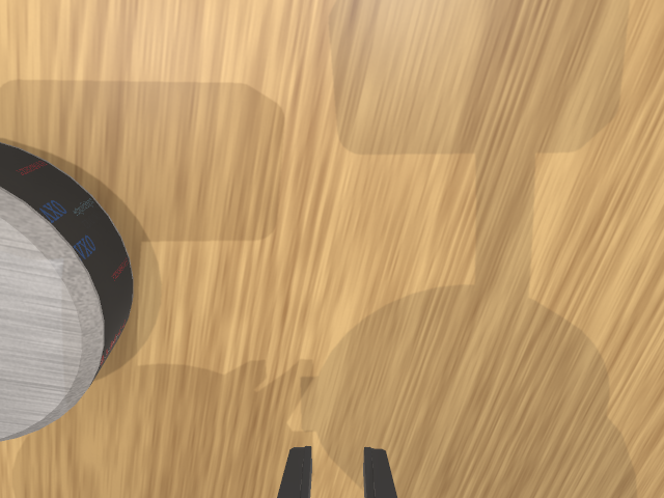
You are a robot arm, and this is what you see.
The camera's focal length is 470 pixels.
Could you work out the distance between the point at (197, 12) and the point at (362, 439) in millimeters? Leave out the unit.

162

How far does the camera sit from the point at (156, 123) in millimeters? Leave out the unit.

138

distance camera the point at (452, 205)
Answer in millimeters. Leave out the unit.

155

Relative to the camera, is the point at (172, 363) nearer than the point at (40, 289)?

no

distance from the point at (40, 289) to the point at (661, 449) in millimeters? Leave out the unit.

249

